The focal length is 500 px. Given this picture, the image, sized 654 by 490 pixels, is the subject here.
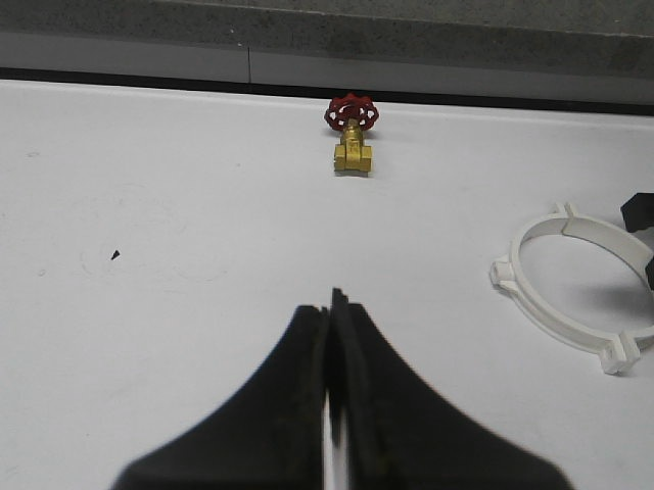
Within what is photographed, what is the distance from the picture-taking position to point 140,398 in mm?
313

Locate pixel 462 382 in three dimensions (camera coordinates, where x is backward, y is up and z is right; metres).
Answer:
(-0.335, -0.107, 0.090)

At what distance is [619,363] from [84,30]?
21.20 inches

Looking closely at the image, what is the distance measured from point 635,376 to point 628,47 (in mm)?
326

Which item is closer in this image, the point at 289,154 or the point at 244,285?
the point at 244,285

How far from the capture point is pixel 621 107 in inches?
22.21

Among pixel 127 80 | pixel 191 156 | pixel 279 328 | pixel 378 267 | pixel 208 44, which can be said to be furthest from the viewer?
pixel 127 80

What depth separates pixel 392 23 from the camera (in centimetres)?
48.1

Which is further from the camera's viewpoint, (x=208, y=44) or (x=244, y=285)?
(x=208, y=44)

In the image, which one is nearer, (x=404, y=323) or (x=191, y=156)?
(x=404, y=323)

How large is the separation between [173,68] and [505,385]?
43.5 centimetres

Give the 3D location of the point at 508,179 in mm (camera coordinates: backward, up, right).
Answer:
(-479, 41, 172)

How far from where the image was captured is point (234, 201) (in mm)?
434

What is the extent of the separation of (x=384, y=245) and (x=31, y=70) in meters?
0.419

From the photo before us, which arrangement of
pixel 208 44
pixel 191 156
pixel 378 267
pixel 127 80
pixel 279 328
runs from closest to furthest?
1. pixel 279 328
2. pixel 378 267
3. pixel 191 156
4. pixel 208 44
5. pixel 127 80

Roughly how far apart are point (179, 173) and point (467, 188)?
26.4cm

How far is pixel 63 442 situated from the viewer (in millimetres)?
292

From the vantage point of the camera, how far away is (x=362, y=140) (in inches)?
18.44

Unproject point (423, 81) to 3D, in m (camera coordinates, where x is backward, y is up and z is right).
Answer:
(-0.538, 0.151, 0.102)

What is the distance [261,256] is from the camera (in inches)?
15.57

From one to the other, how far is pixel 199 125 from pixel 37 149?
0.146m

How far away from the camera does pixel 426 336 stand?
35.7cm

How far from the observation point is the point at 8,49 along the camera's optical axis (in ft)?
1.678
